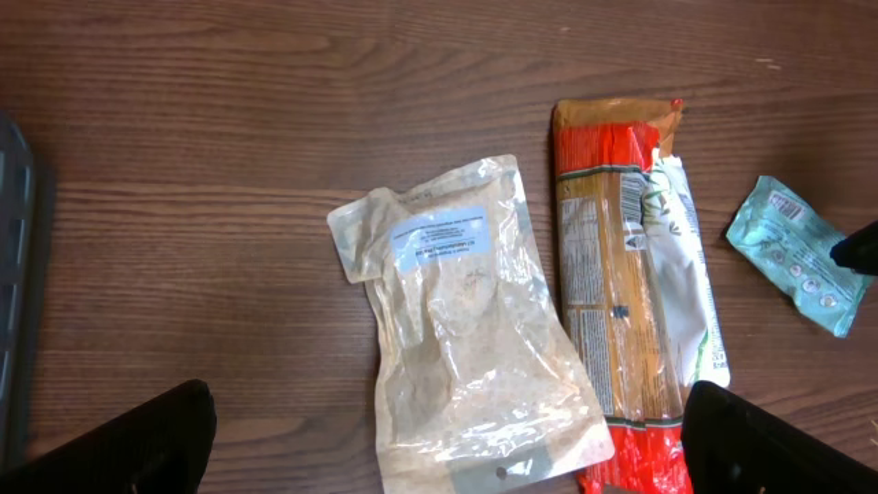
What is the fingertip distance to the pale blue label @ (446,233)?

~8.7 inches

How much left-right adjustment before the fingers are lined up with the black barcode @ (633,179)?

Right by 5.3 inches

